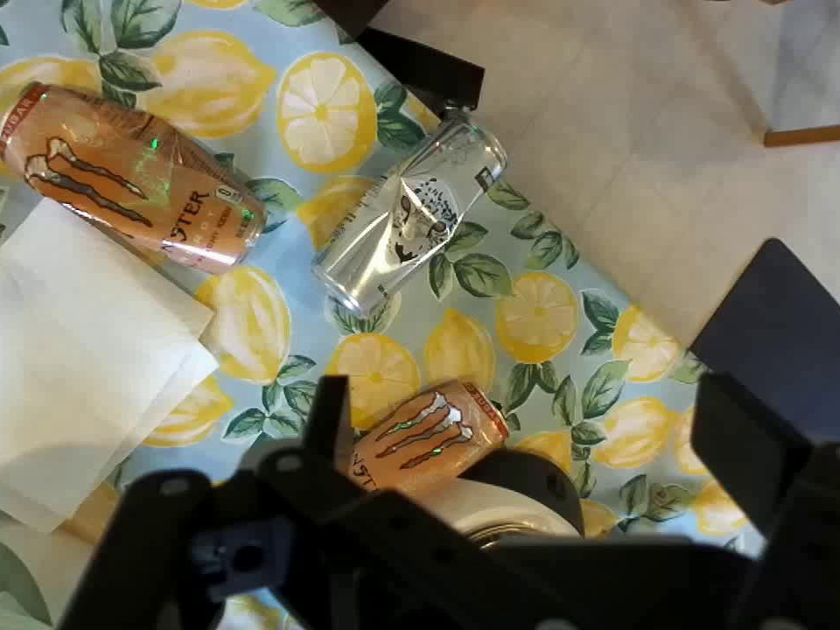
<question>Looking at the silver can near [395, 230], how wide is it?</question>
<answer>That'd be about 2.5 inches.</answer>
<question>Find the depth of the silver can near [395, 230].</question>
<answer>Looks like 17.0 inches.</answer>
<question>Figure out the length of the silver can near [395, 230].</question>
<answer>6.0 inches, roughly.</answer>
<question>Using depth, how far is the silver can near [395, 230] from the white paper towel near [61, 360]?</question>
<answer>Around 9.5 inches, point to point.</answer>
